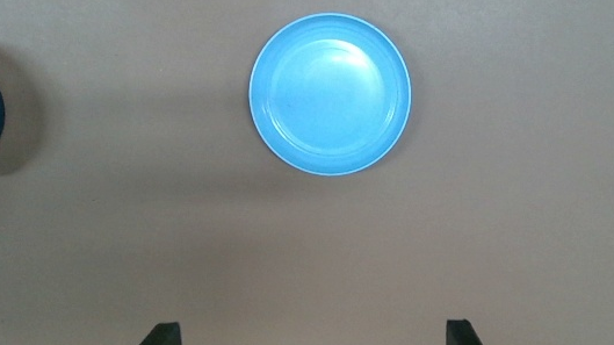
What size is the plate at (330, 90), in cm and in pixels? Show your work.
Physical span ≈ 19.7 cm
Edges: (248, 94), (410, 94)
Span in the image = 410 − 248 = 162 px
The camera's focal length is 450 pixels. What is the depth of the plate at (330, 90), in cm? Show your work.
Depth = focal length × physical span / span in the image = 450 × 19.7 / 162 = 54.7 cm
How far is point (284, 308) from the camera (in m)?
0.648
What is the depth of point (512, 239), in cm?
61.3
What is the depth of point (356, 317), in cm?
65.0
